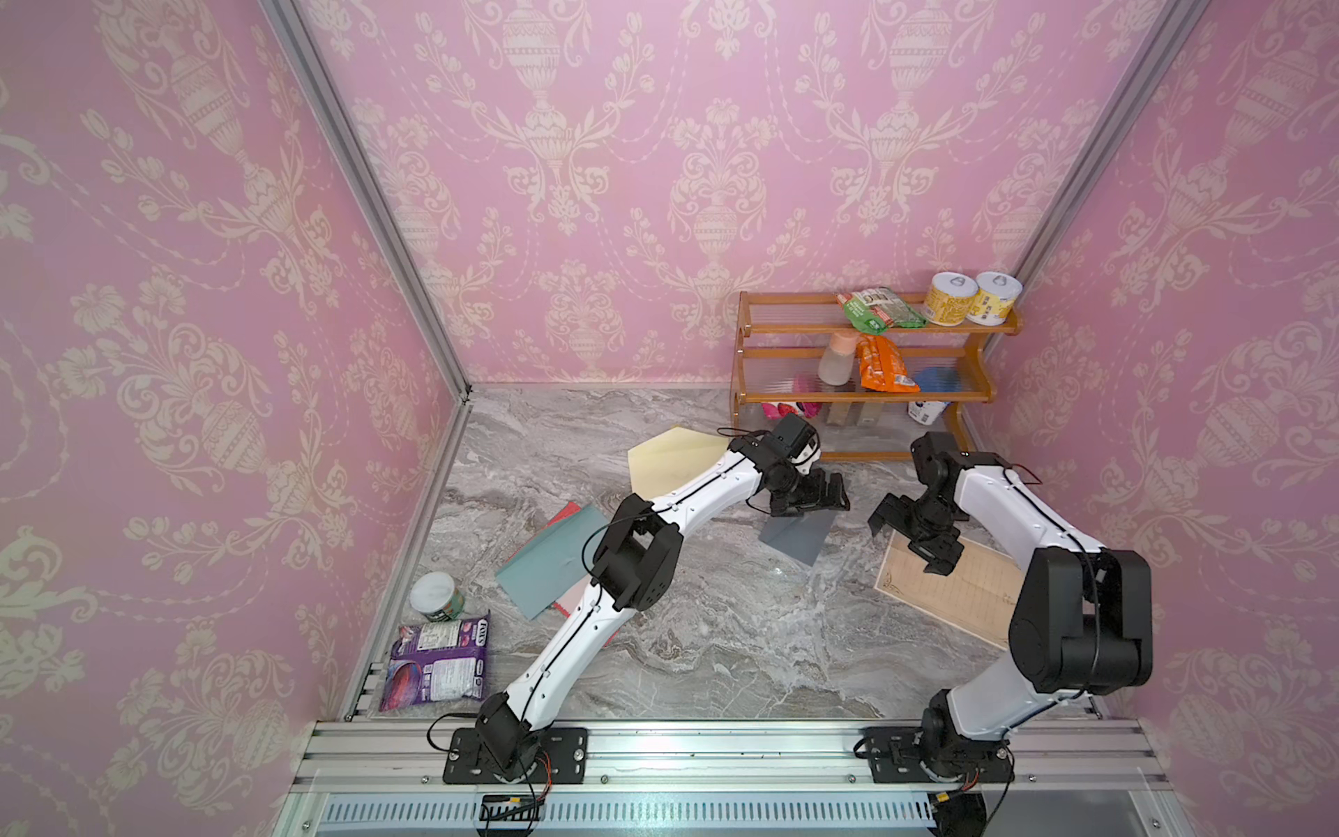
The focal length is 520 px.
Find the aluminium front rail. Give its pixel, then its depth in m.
(1126, 791), 0.727 m
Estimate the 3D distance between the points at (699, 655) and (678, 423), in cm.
50.2
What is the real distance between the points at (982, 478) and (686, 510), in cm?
35.9
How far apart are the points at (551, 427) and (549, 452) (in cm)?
6.9
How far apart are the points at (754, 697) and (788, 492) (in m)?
0.33
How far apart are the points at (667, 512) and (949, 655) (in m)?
0.56
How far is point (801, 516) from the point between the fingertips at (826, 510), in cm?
4.8
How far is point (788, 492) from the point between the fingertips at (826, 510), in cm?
13.8
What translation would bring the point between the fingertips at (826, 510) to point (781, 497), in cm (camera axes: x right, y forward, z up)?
-10.0, -9.0, 3.5
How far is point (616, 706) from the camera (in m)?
0.80
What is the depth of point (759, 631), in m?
0.87
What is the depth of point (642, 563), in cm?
63.3
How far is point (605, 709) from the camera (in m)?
0.80
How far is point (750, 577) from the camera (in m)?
0.93
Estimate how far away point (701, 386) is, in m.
1.26
